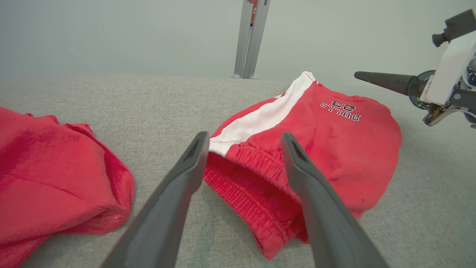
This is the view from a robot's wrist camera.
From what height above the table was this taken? Roughly 15.3 centimetres
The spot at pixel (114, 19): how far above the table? Roughly 0.0 centimetres
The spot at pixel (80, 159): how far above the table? Roughly 3.7 centimetres
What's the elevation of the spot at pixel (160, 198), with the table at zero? Roughly 8.8 centimetres
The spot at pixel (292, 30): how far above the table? Roughly 2.7 centimetres
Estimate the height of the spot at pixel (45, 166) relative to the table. Roughly 3.5 centimetres
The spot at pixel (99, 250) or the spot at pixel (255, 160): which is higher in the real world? The spot at pixel (255, 160)
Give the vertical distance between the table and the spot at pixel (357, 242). Roughly 10.1 centimetres
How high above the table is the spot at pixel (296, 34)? Roughly 1.8 centimetres
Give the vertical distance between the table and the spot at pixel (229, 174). Roughly 3.7 centimetres
